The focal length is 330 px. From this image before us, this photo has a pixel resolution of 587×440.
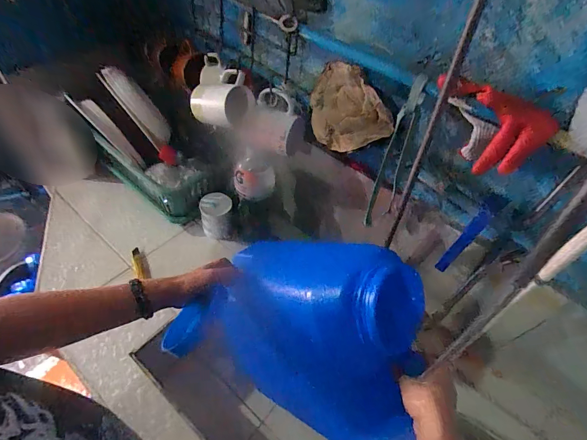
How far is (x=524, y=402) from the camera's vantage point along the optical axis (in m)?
0.679

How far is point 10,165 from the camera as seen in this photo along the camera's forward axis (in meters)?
1.454

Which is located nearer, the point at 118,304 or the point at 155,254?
the point at 118,304

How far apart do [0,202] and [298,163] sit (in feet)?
4.979

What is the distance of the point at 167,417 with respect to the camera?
621 mm

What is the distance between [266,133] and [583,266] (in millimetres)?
525

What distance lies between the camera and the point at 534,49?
0.400 metres

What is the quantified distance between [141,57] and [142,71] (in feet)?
0.116

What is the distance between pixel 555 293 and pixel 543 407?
28.8cm

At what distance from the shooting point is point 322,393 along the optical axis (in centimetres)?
55.7

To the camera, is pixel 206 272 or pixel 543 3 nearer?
pixel 543 3

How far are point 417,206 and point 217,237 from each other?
0.507 meters

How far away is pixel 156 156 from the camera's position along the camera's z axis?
2.691 feet

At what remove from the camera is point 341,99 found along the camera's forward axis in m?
0.589

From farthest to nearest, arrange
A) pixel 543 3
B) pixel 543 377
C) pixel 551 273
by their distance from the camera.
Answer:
pixel 543 377
pixel 551 273
pixel 543 3

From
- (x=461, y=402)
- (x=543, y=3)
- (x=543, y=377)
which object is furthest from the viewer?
(x=461, y=402)

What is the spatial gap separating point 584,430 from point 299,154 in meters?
0.748

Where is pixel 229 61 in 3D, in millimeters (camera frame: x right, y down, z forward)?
(-137, -342, 719)

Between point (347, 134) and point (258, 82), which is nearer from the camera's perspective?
point (347, 134)

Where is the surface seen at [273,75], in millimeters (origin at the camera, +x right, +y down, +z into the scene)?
(-40, -285, 659)

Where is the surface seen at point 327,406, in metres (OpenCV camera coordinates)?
(0.056, 0.307, 0.551)

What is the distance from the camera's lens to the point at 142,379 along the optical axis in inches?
25.74

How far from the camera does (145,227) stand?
85.7cm
